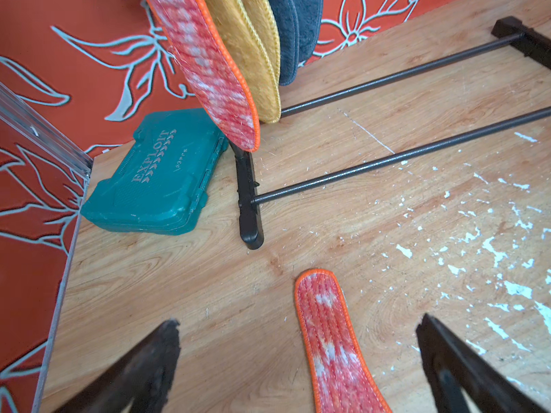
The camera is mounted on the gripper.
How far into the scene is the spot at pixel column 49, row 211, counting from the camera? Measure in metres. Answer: 0.466 m
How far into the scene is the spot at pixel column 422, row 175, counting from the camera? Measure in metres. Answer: 0.321 m
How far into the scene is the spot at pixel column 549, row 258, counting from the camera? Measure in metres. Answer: 0.232 m
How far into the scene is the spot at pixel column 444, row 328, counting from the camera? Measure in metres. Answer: 0.080 m
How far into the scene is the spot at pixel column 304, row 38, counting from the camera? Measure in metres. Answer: 0.299 m
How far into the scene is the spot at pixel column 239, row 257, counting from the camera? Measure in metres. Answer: 0.334 m
